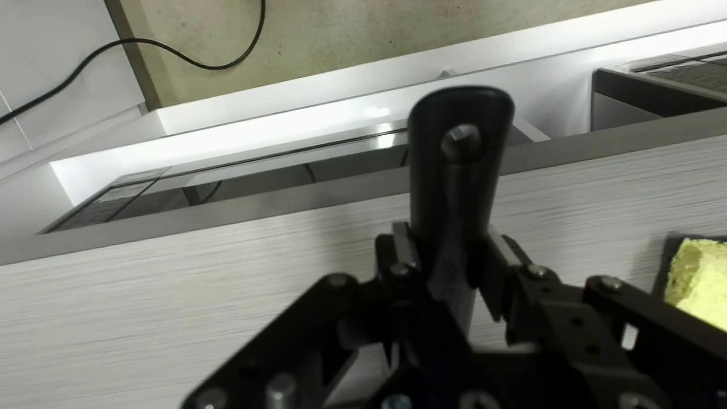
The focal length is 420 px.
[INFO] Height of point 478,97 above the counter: 8.4 cm
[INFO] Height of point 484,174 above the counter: 8.1 cm
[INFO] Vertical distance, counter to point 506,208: 0.0 cm
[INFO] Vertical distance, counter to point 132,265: 0.0 cm
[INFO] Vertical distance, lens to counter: 20.3 cm
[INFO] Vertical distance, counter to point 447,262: 7.9 cm
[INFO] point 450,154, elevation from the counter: 8.4 cm
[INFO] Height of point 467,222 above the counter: 7.9 cm
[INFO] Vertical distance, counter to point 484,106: 8.4 cm
